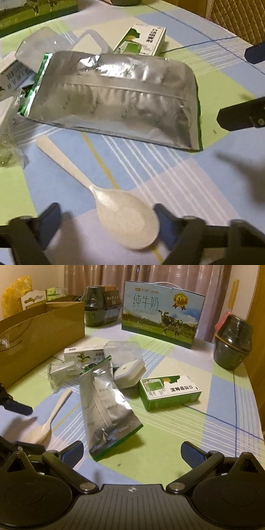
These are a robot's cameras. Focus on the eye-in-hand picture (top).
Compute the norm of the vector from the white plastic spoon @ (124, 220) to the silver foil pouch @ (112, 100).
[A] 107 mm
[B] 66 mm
[A]
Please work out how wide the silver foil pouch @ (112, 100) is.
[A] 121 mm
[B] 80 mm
[B]
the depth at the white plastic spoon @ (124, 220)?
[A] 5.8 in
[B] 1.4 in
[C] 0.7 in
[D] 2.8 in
[A]
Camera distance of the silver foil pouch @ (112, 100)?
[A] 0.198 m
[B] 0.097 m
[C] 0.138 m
[A]
